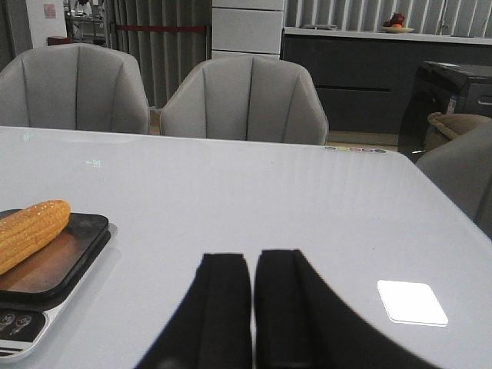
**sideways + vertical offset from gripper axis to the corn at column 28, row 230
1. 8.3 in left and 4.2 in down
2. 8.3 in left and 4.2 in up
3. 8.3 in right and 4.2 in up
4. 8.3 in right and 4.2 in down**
1

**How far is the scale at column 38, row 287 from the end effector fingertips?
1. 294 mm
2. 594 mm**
1

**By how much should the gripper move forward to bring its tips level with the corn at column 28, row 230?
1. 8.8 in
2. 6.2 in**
1

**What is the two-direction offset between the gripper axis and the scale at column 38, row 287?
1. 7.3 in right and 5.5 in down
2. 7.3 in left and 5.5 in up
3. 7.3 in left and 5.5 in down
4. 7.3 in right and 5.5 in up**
3

